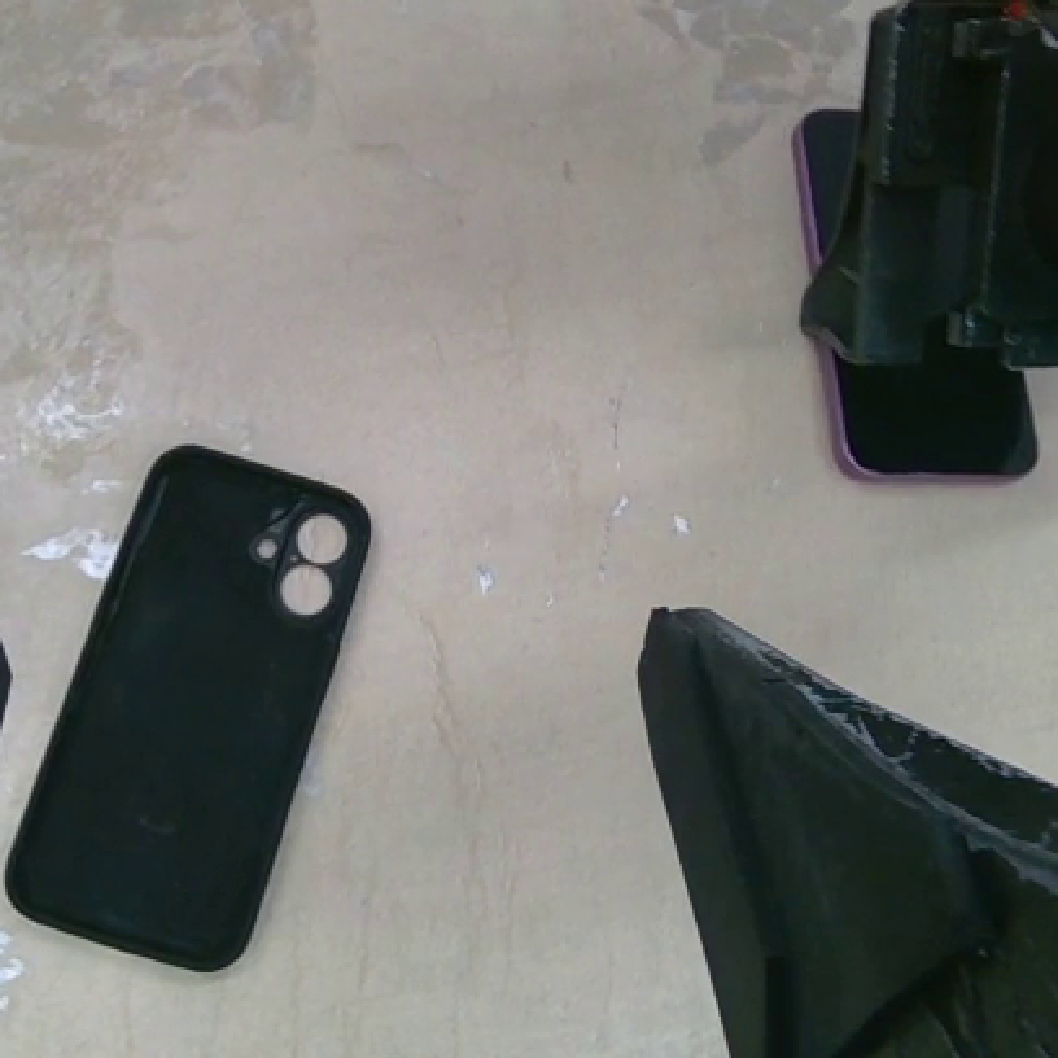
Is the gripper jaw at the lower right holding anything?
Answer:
no, nothing that can be seen
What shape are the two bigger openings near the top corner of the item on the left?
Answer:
round circles
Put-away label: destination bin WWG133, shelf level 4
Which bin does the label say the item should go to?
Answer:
The label says it should go to bin WWG133.
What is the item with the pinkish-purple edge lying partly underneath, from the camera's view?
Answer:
It is partly hidden under a black gripper part at the upper right.
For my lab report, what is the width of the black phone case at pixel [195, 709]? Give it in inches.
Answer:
3.0 inches
